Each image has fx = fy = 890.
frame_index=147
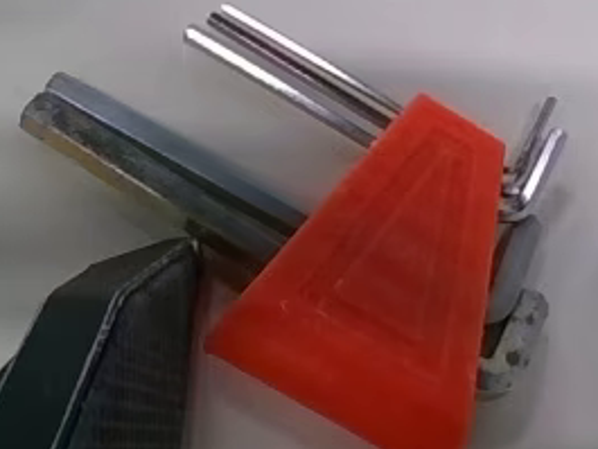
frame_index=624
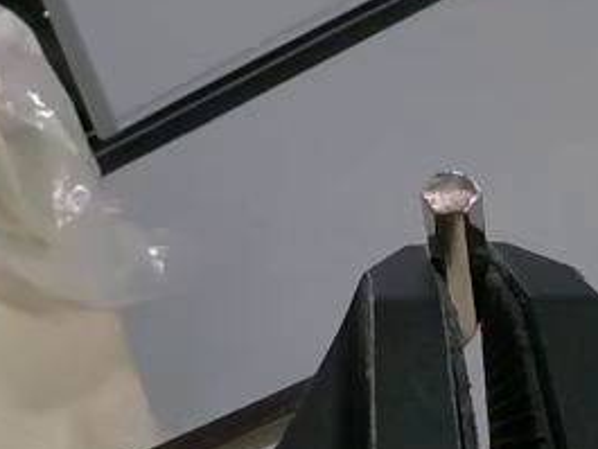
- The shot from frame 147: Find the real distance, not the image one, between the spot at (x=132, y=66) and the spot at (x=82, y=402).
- 5.7 cm
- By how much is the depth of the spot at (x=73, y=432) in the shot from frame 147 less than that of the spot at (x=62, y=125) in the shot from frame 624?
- 43.5 cm
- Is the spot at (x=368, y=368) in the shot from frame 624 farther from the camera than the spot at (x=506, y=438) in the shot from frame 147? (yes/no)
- no
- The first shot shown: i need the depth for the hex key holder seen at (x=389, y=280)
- 9.4 cm
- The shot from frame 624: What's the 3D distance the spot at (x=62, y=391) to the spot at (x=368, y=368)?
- 48.6 cm
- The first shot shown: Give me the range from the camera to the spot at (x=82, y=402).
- 6.6 cm
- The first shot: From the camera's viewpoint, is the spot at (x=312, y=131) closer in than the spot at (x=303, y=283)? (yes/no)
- no
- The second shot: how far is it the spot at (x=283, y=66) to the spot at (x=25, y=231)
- 42.3 cm
